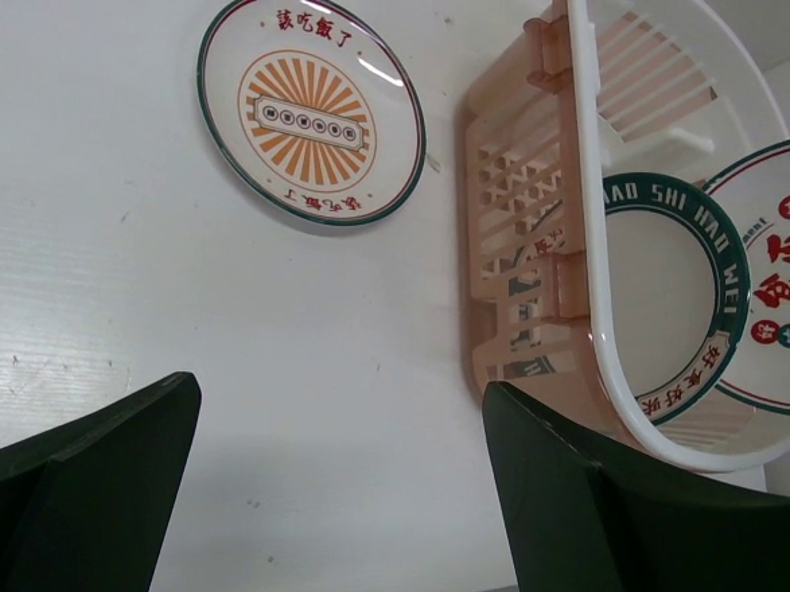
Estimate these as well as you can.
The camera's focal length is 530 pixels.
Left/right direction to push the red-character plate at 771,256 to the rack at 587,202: left.
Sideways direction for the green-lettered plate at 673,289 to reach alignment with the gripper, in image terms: left.
